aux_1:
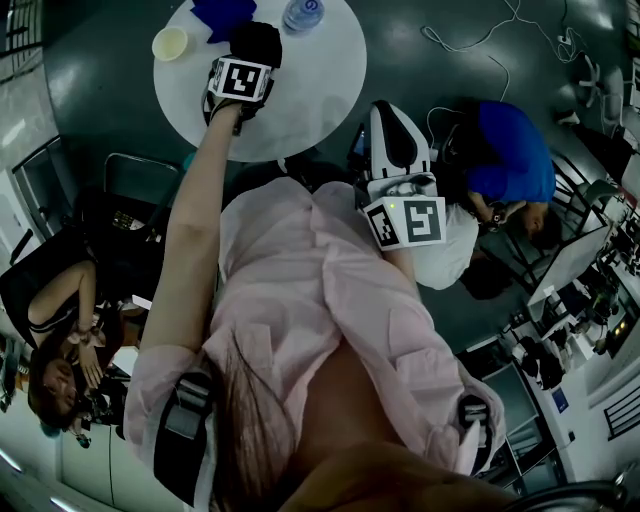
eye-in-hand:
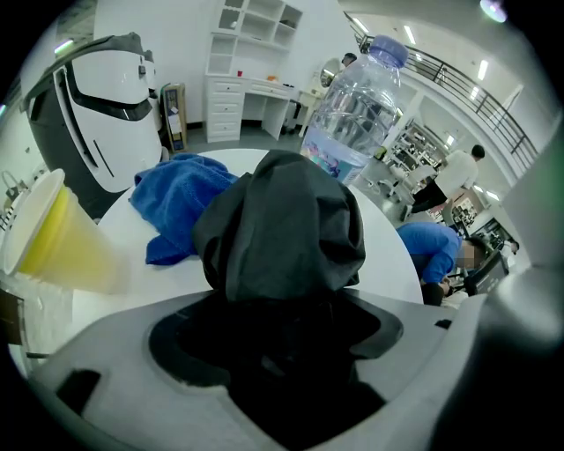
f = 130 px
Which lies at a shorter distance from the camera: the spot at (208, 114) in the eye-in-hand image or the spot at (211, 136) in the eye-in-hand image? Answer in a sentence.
Pretty sure it's the spot at (208, 114) in the eye-in-hand image.

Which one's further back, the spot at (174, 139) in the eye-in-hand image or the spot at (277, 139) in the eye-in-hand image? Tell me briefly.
The spot at (277, 139) in the eye-in-hand image, I'd say.

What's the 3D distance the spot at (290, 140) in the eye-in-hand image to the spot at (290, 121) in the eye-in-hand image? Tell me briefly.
About 0.31 m.

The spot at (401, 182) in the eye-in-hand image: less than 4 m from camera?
yes

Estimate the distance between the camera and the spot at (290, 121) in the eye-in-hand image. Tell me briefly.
Approximately 1.80 m.

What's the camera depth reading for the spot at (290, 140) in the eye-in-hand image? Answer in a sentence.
The camera is 1.89 m from the spot at (290, 140) in the eye-in-hand image.

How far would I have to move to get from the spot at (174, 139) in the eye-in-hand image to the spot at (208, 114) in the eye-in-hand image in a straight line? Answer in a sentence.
It comes to 0.43 m.

